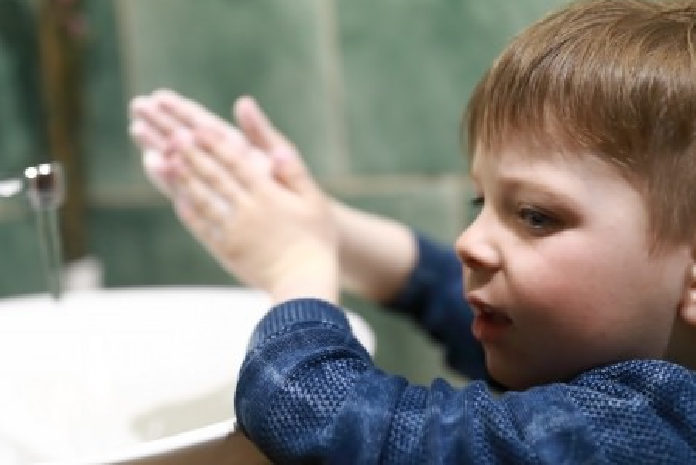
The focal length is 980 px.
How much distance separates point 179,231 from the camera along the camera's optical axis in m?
1.09

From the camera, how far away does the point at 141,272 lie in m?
1.12

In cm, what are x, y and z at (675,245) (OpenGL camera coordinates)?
(18, -1, -55)

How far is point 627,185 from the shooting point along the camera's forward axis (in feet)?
1.77

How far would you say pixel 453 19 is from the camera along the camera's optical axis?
2.96 ft

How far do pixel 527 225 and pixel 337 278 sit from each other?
6.1 inches

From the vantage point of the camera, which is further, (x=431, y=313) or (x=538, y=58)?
(x=431, y=313)

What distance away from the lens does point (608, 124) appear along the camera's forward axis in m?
0.54

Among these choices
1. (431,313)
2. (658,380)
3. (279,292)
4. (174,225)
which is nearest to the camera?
(658,380)

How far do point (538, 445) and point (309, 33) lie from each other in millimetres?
585

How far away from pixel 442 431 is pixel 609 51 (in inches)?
8.9

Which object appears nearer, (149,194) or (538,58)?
(538,58)

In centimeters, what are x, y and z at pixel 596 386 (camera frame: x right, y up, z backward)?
(13, -8, -54)

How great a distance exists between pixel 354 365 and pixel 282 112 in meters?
0.50

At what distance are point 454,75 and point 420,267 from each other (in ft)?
0.62

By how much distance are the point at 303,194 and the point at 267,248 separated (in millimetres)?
54

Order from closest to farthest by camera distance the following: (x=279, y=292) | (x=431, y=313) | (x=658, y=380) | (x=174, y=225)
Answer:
(x=658, y=380) < (x=279, y=292) < (x=431, y=313) < (x=174, y=225)

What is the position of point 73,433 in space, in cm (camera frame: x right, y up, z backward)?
(-23, -17, -80)

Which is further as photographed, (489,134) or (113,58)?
(113,58)

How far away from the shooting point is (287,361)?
0.54 meters

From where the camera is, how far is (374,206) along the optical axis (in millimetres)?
974

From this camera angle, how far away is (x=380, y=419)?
0.51m

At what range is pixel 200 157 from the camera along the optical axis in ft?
2.41
